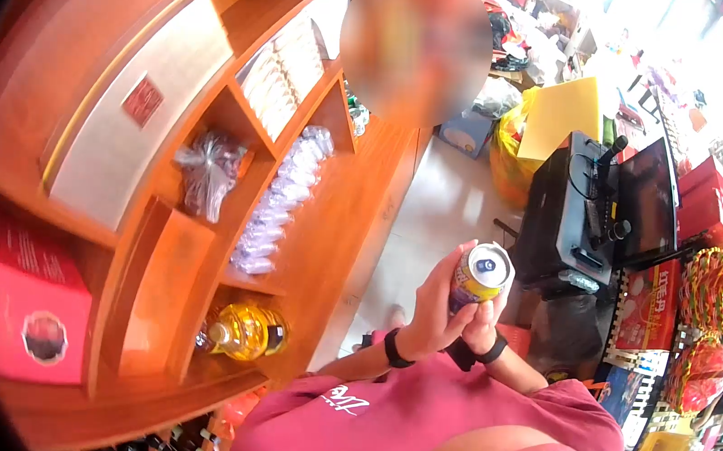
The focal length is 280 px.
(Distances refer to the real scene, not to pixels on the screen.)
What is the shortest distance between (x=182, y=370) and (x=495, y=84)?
6.090 feet

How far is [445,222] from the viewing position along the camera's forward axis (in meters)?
1.710

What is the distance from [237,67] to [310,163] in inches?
24.11

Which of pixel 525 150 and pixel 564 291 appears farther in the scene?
pixel 525 150

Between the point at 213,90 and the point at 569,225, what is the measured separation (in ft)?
3.271

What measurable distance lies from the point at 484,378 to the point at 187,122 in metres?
0.622

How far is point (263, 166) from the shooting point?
594 mm

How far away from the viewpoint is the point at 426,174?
1797 millimetres

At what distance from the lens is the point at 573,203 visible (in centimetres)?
73.6

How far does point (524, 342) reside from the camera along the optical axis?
108.4cm

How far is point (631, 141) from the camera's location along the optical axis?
927 millimetres

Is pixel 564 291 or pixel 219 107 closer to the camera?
pixel 219 107

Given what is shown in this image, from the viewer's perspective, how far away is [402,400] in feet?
1.152

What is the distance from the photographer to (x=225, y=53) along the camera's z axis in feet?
1.122

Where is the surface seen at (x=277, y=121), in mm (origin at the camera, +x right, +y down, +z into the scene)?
(-195, -235, 585)

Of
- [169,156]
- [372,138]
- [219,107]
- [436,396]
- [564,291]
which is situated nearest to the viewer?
[169,156]

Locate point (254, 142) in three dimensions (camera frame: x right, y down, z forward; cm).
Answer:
(-25.9, -19.6, 61.3)

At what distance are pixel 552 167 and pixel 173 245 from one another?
128.1 cm

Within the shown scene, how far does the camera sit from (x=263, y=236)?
34.33 inches

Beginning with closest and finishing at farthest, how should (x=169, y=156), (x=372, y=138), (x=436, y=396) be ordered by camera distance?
(x=169, y=156), (x=436, y=396), (x=372, y=138)

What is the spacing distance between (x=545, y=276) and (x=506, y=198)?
3.027ft

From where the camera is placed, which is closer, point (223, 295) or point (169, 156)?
point (169, 156)

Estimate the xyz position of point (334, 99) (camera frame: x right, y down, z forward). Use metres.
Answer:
(-0.106, -0.463, 0.949)
